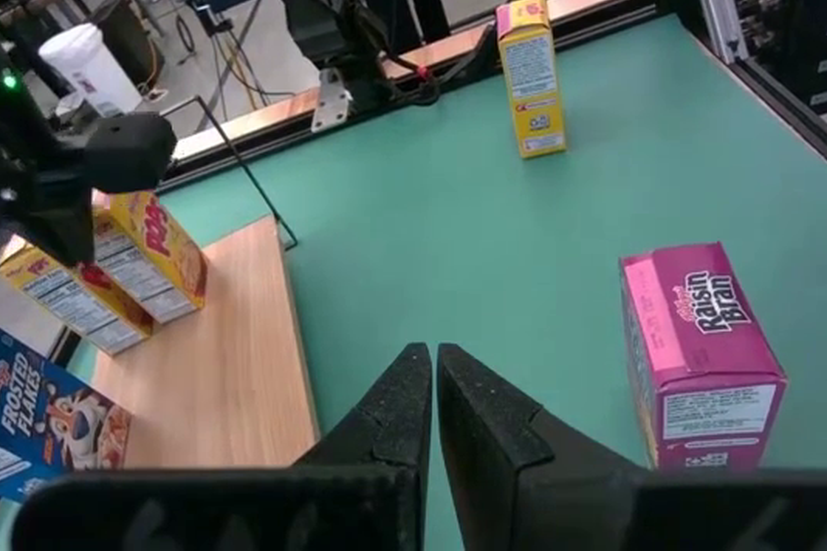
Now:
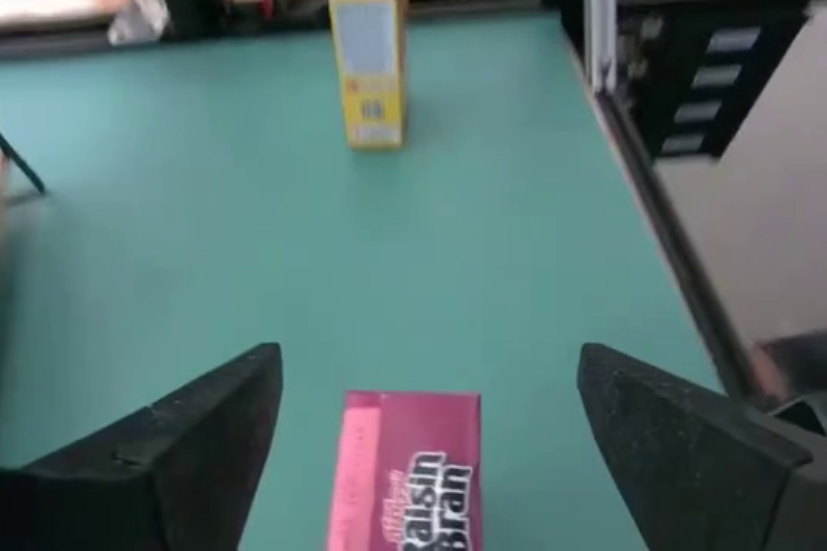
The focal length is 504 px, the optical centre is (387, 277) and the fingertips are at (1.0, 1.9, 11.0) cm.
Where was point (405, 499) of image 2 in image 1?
[689, 298]
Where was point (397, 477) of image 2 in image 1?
[678, 289]
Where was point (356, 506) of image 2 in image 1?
[655, 310]
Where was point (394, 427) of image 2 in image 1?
[665, 266]
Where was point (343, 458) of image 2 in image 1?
[633, 290]
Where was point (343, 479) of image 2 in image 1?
[639, 299]
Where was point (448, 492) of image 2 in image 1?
[719, 290]
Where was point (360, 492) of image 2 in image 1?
[654, 303]
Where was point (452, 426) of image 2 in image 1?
[707, 258]
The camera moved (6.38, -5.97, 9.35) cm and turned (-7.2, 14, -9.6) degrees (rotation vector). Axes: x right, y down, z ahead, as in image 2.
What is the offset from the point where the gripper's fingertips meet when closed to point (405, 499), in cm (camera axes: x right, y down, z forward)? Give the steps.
Match in image 1: (689, 298)
Lens distortion: small
Corrected for the turn = (689, 298) rotated by (7.2, -14, 9.6) degrees = (539, 271)
Parallax in y = 271 - 499 = -228 px
Pixels from centre = 271 - 277 = -6 px
Depth = (focal length × move down - pixels from centre × move ahead) / parallax = (504 × (-5.97) - (-6) × 9.35) / (-228) = (-3008.88 - (-56.1)) / (-228) = -2952.78 / (-228) = 13.0 cm
Right of the camera = (x - centre x) × depth / focal length = (405 - 387) × 13.0 / 504 = 0.5 cm
Down from the camera = (y - centre y) × depth / focal length = (499 - 277) × 13.0 / 504 = 5.7 cm
Offset = (right, down, depth) - fingertips = (0.5, 5.7, 13.0) - (1.0, 1.9, 11.0) = (-0.5, 3.8, 2.0) cm
Between the fingers? no
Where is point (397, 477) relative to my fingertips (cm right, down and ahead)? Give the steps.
Match in image 1: (678, 289)
Lens distortion: small
Corrected for the turn = (678, 289) rotated by (7.2, -14, 9.6) degrees = (532, 261)
Parallax in y = 261 - 477 = -216 px
Pixels from centre = 261 - 277 = -16 px
Depth = (focal length × move down - pixels from centre × move ahead) / parallax = (504 × (-5.97) - (-16) × 9.35) / (-216) = (-3008.88 - (-149.6)) / (-216) = -2859.28 / (-216) = 13.2 cm
Right of the camera = (x - centre x) × depth / focal length = (397 - 387) × 13.2 / 504 = 0.3 cm
Down from the camera = (y - centre y) × depth / focal length = (477 - 277) × 13.2 / 504 = 5.2 cm
Offset = (right, down, depth) - fingertips = (0.3, 5.2, 13.2) - (1.0, 1.9, 11.0) = (-0.7, 3.3, 2.2) cm
Between the fingers? no
